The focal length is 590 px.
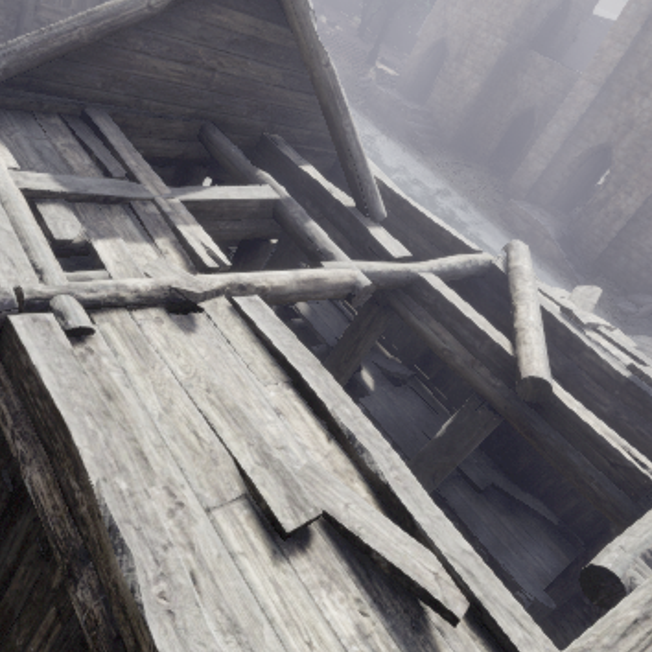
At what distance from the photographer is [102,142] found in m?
8.33

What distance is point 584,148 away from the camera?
30.6m

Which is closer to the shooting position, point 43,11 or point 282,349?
point 282,349

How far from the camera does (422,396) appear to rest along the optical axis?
12.6 meters

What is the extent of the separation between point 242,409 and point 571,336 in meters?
7.37

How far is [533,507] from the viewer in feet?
36.7

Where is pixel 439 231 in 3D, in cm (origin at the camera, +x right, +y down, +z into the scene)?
(221, -194, 1212)

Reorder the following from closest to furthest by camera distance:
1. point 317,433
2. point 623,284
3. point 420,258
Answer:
point 317,433 < point 420,258 < point 623,284

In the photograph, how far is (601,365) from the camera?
34.5 feet

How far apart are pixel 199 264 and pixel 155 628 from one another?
4236 mm

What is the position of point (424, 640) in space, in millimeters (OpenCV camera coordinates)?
(682, 2270, 4575)

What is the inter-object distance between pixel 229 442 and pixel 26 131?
18.8ft

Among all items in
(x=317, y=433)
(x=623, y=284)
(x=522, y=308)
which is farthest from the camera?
(x=623, y=284)

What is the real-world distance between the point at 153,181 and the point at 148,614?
593 centimetres

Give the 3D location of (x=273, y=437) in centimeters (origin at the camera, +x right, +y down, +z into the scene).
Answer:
(-50, 99, 537)

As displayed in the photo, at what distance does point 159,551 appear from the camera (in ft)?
12.9

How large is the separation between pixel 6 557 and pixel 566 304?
33.4 ft

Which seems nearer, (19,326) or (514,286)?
(19,326)

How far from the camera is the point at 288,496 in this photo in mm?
4776

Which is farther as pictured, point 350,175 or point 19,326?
point 350,175

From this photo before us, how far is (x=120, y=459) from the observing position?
169 inches

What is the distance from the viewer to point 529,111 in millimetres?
36663

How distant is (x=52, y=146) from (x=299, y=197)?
15.3ft
